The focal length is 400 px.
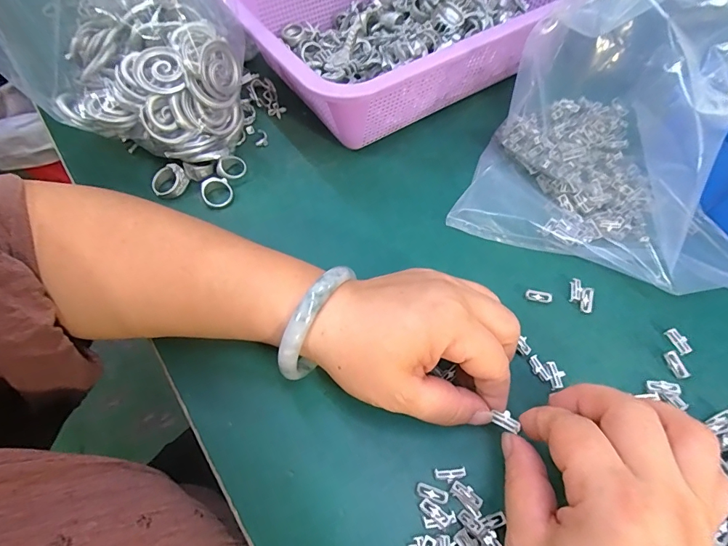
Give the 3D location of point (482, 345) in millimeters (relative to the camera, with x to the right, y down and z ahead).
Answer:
(56, 34, 191)

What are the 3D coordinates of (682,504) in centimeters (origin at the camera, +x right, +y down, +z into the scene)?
(11.6, 8.4, 14.7)

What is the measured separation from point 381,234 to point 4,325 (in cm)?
22.6

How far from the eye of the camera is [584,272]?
287mm

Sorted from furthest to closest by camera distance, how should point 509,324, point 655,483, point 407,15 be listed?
point 407,15, point 509,324, point 655,483

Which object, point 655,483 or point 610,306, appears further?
point 610,306

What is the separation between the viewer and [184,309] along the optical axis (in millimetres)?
221

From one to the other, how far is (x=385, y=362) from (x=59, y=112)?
320 mm

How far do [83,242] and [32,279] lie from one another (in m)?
0.03

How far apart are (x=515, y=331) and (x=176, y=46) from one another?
320 mm

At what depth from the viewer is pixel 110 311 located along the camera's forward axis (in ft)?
0.74

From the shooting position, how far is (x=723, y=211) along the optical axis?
0.949 ft

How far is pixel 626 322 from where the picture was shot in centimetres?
26.9

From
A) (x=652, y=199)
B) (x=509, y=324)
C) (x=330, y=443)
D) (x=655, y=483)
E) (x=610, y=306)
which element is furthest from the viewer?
(x=652, y=199)

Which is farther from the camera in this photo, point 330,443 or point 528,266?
point 528,266

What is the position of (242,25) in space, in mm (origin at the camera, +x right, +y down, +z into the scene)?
(-94, -192, 313)

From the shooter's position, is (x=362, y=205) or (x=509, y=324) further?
(x=362, y=205)

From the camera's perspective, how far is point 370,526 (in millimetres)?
210

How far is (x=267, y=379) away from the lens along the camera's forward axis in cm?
25.1

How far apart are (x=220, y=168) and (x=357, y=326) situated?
20.7cm

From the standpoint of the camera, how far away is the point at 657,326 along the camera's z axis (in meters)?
0.27

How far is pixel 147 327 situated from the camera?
0.773ft

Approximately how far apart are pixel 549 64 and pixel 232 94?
0.866 feet
